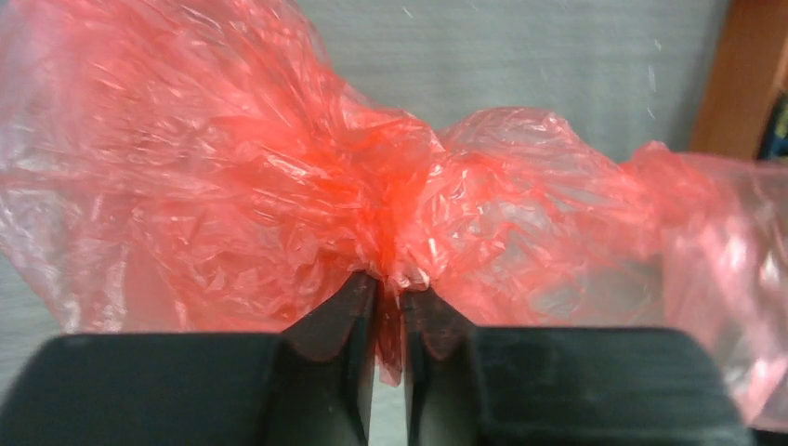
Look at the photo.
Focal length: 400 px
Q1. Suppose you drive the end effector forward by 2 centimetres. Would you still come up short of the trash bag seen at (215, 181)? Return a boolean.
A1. True

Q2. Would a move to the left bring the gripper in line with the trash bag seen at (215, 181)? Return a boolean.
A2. True

